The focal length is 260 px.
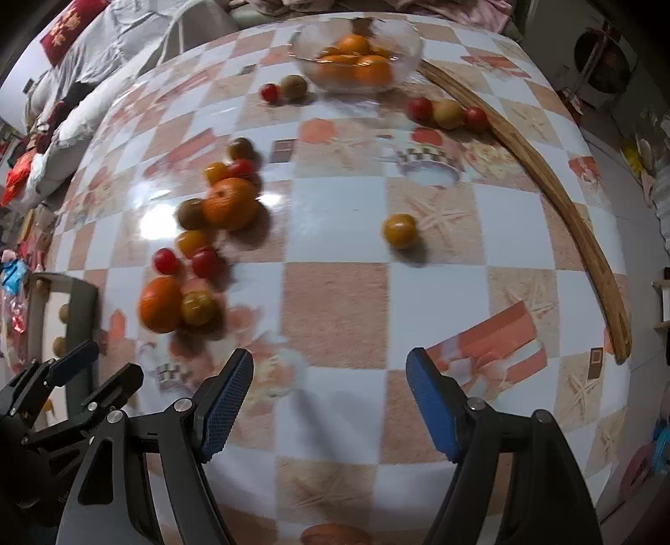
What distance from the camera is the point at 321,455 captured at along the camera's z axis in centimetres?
13.5

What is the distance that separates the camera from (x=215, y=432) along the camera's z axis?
2.78 inches

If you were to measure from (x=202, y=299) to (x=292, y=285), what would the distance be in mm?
59

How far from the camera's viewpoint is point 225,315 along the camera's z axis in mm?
162

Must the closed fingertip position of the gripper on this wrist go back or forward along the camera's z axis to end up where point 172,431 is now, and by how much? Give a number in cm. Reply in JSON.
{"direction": "back", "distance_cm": 7.0}

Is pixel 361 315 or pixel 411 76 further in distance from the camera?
pixel 411 76

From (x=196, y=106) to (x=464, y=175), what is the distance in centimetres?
29.4

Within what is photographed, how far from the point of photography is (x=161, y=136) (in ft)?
0.716

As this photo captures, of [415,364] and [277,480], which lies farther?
[277,480]

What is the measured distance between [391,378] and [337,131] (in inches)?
7.22

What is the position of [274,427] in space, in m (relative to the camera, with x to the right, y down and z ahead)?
(-0.035, 0.089, 0.143)

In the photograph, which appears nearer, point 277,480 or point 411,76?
point 277,480

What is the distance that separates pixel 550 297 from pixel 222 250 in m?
0.238

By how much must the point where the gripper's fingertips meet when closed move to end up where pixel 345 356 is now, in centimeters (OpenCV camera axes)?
(0.8, 0.4, 1.7)

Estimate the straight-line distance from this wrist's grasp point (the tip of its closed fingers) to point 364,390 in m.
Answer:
0.033

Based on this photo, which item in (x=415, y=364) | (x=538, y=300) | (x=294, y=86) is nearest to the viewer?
(x=415, y=364)

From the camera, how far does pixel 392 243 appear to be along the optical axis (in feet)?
0.477

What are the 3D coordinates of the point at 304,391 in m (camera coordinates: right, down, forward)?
(-0.015, 0.063, 0.145)

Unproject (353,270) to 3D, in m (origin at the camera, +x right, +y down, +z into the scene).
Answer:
(0.015, -0.009, 0.156)

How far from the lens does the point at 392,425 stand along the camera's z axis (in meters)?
0.134

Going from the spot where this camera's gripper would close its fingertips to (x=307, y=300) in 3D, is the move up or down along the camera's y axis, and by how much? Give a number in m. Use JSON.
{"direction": "up", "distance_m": 0.028}

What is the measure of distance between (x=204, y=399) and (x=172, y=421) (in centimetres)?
1.5

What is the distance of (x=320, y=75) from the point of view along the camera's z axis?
161 mm

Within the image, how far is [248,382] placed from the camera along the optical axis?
111 mm

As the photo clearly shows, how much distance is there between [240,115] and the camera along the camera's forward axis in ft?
0.659

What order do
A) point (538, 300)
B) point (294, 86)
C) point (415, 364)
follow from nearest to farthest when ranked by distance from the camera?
1. point (415, 364)
2. point (538, 300)
3. point (294, 86)

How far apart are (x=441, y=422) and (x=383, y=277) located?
94 mm
